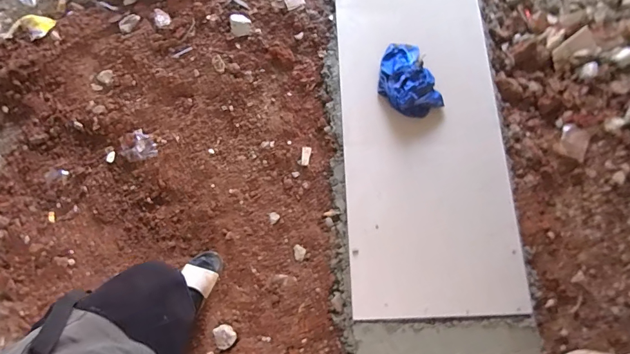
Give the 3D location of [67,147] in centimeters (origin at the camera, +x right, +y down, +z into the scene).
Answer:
(-89.0, -10.5, 132.2)

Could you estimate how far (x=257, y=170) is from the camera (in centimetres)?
134.5

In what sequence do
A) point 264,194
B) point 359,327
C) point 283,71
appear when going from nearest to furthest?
point 359,327 → point 264,194 → point 283,71

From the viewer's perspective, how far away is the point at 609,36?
5.058ft

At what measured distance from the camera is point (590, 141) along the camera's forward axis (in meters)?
1.39

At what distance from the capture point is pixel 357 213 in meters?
1.29

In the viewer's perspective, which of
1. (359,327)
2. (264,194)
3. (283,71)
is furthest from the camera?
(283,71)

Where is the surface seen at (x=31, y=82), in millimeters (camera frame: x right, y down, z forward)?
(-1053, -350, 1366)

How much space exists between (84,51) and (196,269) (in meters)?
0.97

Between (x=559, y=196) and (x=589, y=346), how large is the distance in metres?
0.51

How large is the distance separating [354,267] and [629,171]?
109.6 centimetres

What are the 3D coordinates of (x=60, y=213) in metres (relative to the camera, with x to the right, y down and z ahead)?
(-0.871, 0.124, 1.257)

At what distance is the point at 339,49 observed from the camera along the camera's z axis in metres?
1.46

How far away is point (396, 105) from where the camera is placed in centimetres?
136.3

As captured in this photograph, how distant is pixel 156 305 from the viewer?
689 millimetres

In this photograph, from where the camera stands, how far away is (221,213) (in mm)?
1285

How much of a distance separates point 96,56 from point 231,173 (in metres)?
0.71

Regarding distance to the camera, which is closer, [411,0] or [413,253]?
[413,253]

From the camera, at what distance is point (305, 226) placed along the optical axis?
1292mm

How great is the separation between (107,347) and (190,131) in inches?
38.08

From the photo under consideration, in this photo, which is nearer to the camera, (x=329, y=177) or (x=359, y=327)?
(x=359, y=327)

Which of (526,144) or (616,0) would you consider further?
(616,0)

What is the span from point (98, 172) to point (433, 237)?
1.20 meters
